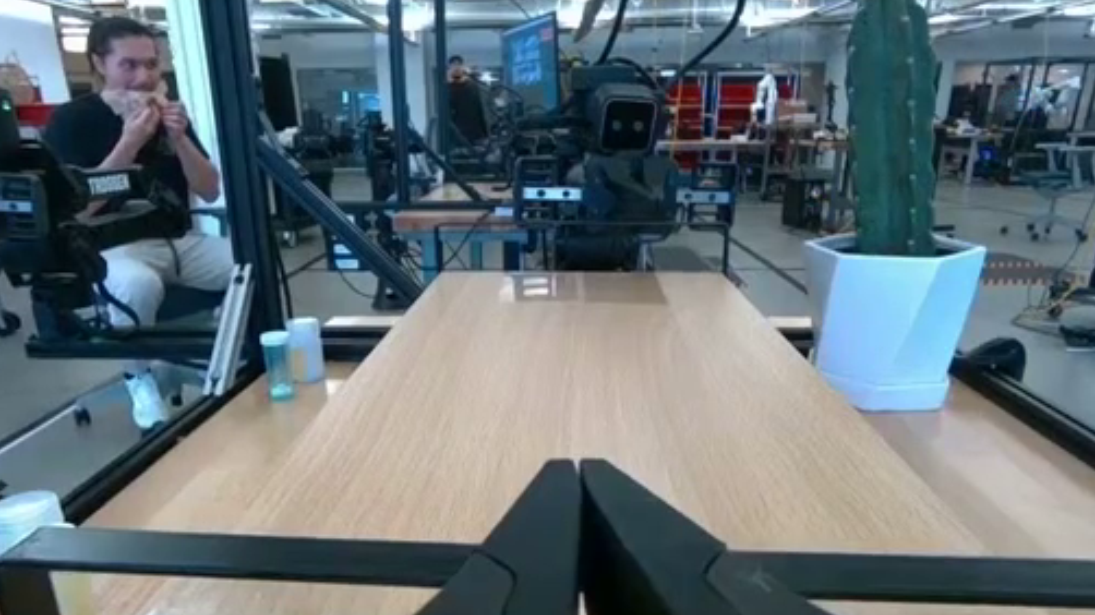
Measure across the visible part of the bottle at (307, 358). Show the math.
True size ≈ 6.4 cm
Opposite edges: (303, 320), (310, 382)
Apparent size = √((310 - 303)² + (382 - 320)²) = 62 px
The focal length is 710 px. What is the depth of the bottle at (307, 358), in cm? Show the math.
Depth = focal length × true size / apparent size = 710 × 6.4 / 62 = 73.3 cm
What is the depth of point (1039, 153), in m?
4.212
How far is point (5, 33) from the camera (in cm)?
304.9
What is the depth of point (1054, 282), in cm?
457.3
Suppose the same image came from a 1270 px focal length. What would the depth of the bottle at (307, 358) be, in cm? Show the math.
Depth = focal length × true size / apparent size = 1270 × 6.4 / 62 = 131.1 cm
